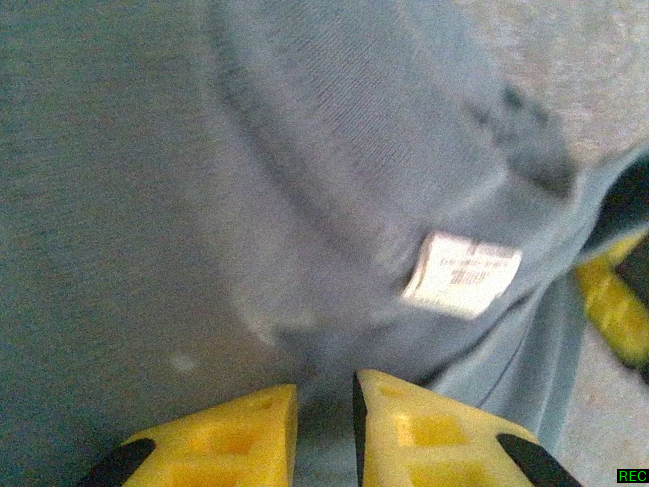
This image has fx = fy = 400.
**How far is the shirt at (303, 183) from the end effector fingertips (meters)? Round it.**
0.05m.

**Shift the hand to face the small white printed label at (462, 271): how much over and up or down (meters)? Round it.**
0.05m right and 0.01m up.

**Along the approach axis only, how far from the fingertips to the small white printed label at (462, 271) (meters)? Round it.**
0.05m.

